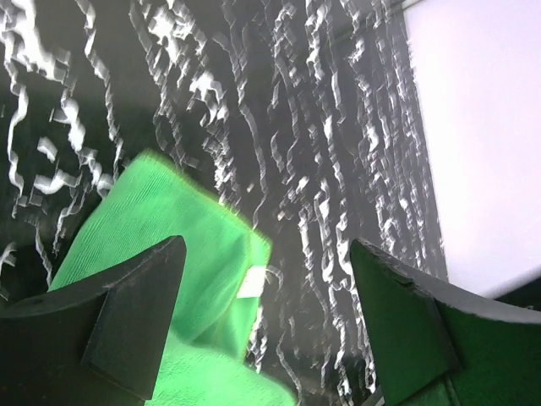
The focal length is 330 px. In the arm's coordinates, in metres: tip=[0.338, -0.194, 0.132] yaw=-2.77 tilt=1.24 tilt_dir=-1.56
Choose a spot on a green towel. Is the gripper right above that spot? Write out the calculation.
Green towel: at (153, 205)
Spot straight below the gripper: (141, 258)
Error right in the image ≈ 0.001 m
Error up in the image ≈ 0.038 m
Image right, in the arm's axes = (cos(yaw), sin(yaw)) = (cos(-2.77), sin(-2.77)) = (-0.932, -0.363)
Image up, in the arm's axes = (-sin(yaw), cos(yaw)) = (0.363, -0.932)
Move = error right × image right + error up × image up = 0.001 × (-0.932, -0.363) + 0.038 × (0.363, -0.932) = (0.013, -0.036) m
Goal = tip + move = (0.338, -0.194) + (0.013, -0.036) = (0.351, -0.230) m
Length of the move = √(0.013² + (-0.036)²) = 0.038 m
Lined up (within 0.02 m)? 0.038 ≥ 0.02, so no
